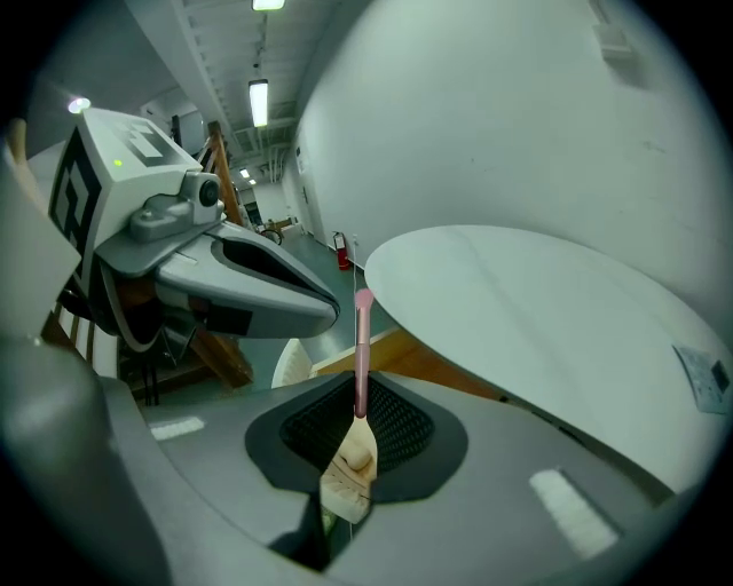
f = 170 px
| dist point <348, 171> to the thin pink stick located at <361, 355> (cm) | 159.3 |
| the thin pink stick located at <361, 355> observed depth (cm) | 10.0 |
| point <348, 171> rearward offset from point <210, 255> (cm) | 121.6 |
